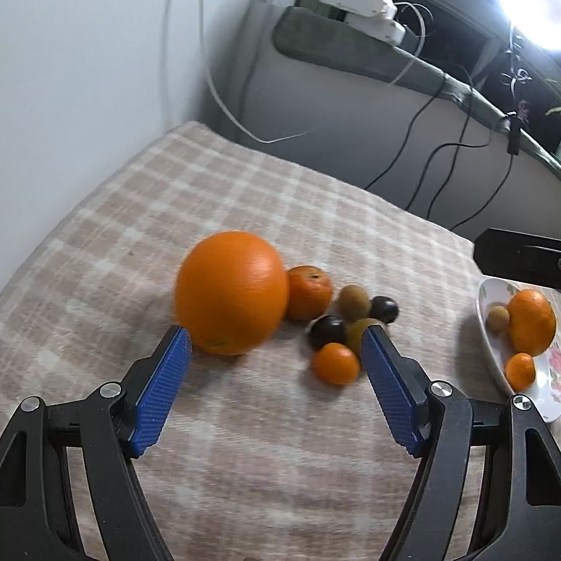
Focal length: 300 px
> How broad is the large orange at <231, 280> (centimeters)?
roughly 6.0 cm
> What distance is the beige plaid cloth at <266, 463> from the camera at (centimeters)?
roughly 12.7 cm
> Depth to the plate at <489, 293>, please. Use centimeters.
roughly 25.9 cm
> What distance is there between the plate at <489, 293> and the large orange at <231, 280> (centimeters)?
roughly 27.6 cm
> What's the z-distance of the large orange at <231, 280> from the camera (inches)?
roughly 5.6 in
